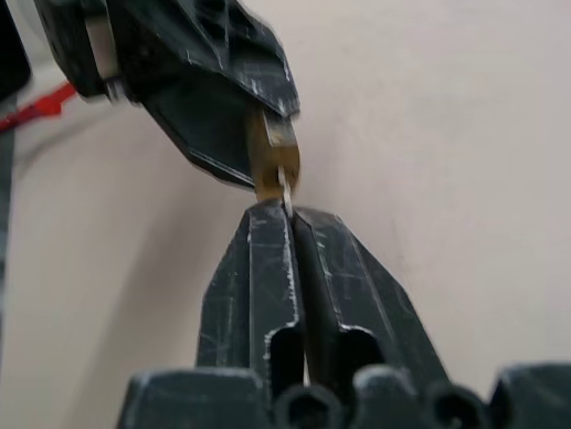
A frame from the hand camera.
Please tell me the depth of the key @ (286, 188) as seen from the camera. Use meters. approx. 0.114m
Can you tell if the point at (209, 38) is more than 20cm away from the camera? no
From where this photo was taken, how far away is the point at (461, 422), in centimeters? approx. 5.4cm
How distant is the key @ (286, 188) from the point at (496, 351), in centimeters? approx. 13.8cm
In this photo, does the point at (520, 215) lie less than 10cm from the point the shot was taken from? no
